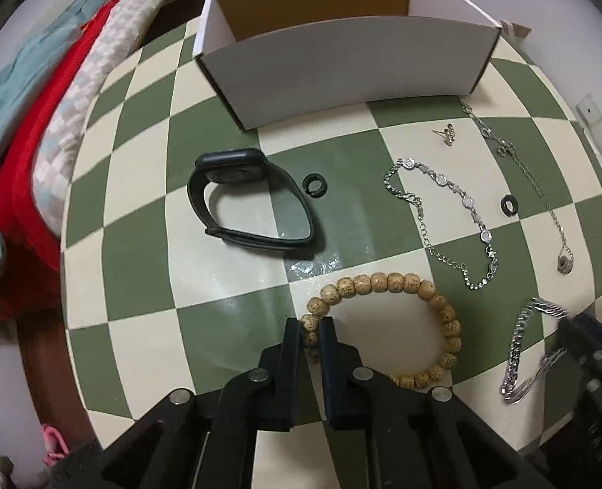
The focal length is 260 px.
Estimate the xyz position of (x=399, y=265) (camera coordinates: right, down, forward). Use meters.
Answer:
(0.052, 0.011, 0.128)

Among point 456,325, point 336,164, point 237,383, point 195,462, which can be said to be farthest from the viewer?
point 336,164

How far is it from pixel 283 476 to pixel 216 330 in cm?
10.5

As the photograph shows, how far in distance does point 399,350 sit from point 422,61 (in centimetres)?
17.1

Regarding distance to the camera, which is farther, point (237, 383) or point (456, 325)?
point (456, 325)

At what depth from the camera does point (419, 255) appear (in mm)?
128

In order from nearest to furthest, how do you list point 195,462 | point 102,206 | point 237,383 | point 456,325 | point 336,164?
1. point 195,462
2. point 237,383
3. point 456,325
4. point 336,164
5. point 102,206

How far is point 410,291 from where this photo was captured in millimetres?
122

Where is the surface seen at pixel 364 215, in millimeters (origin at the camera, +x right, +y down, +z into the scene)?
(35, -16, 137)

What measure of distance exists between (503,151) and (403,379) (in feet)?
0.543

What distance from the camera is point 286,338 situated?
103 mm

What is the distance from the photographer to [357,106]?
0.153 meters

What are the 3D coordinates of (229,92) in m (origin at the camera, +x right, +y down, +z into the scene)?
(-0.041, -0.088, 0.125)

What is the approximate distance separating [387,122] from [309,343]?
14.4 cm

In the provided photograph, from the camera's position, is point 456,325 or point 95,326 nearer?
point 456,325

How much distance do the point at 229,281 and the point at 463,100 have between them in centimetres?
21.1

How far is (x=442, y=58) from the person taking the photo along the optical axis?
0.109 metres

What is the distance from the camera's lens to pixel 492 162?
0.427 ft

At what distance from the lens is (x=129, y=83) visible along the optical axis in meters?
0.220

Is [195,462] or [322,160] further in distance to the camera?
[322,160]

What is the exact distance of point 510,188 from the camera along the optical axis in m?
0.125

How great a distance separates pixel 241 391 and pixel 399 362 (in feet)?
0.288

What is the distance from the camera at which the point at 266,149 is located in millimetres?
156
